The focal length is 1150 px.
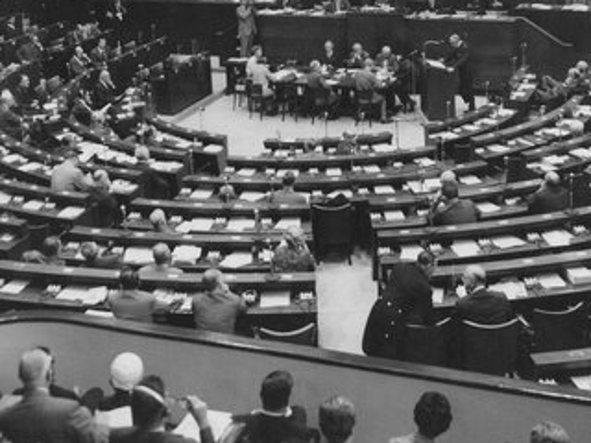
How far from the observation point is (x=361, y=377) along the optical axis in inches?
275

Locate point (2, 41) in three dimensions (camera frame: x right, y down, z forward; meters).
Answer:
(-6.18, -3.80, 23.96)

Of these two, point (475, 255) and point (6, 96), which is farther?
point (6, 96)

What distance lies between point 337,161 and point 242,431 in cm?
928

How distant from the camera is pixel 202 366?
7577 millimetres

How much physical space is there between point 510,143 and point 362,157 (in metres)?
2.24

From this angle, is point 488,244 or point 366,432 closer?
point 366,432

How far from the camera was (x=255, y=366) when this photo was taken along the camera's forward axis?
7392 mm

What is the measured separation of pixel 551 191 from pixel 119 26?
672 inches

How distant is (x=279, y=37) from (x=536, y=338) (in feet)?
50.3

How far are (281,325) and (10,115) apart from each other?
943 centimetres

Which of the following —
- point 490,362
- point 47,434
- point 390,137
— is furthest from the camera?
point 390,137

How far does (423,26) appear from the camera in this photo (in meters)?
23.0

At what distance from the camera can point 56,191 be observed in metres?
14.1

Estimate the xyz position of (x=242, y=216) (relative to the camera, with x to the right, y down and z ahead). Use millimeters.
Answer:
(-611, -57, 13335)

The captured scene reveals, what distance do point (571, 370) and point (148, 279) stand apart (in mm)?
4095

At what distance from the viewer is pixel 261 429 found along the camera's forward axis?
18.0ft

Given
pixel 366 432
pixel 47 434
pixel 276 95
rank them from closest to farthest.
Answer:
1. pixel 47 434
2. pixel 366 432
3. pixel 276 95

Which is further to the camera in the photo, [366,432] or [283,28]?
[283,28]

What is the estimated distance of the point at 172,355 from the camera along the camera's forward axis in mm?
7653

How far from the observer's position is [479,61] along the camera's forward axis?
74.1 ft

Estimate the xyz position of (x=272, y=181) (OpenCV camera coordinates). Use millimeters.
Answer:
(-285, -493, 14158)

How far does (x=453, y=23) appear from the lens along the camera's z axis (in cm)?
2263
